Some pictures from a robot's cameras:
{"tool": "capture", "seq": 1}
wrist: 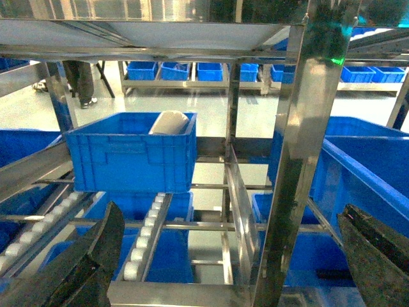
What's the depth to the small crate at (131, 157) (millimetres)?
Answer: 657
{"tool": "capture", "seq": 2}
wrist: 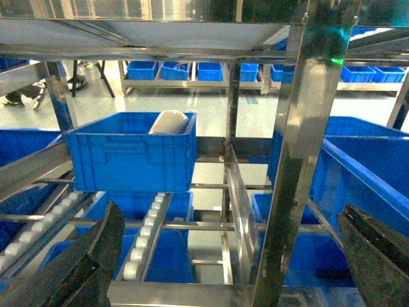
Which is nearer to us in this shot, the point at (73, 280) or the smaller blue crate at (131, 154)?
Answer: point at (73, 280)
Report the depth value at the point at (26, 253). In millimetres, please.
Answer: 493
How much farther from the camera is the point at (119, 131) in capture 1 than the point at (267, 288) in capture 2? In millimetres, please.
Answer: 667
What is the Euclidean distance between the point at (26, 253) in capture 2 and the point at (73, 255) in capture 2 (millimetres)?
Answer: 542
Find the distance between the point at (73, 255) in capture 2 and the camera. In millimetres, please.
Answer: 76
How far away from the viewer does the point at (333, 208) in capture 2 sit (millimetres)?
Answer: 543
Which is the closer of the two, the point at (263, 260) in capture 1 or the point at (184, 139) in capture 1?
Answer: point at (263, 260) in capture 1
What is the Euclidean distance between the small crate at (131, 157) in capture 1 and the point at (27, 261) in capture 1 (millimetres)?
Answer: 302
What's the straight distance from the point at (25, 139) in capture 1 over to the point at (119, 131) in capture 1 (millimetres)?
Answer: 496
